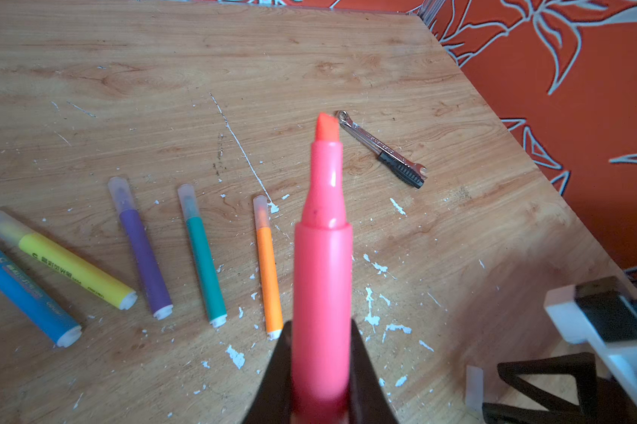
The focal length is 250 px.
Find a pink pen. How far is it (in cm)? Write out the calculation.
Location: (324, 231)
Endpoints: (294, 267), (350, 268)
Size in the image = sqrt((350 - 294)**2 + (268 - 267)**2) = 56 px
Physical size ~ 1.5 cm
Distance = focal length * physical size / size in the image = 250 * 1.5 / 56 = 6.7 cm
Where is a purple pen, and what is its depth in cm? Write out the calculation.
Location: (150, 275)
Endpoints: (116, 176), (165, 317)
Size in the image = sqrt((165 - 116)**2 + (317 - 176)**2) = 149 px
Physical size ~ 13.7 cm
Distance = focal length * physical size / size in the image = 250 * 13.7 / 149 = 23.0 cm
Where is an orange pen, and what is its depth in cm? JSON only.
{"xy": [266, 256], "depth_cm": 26.0}
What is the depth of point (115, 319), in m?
0.210
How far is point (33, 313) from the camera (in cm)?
18.8
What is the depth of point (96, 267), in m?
0.216
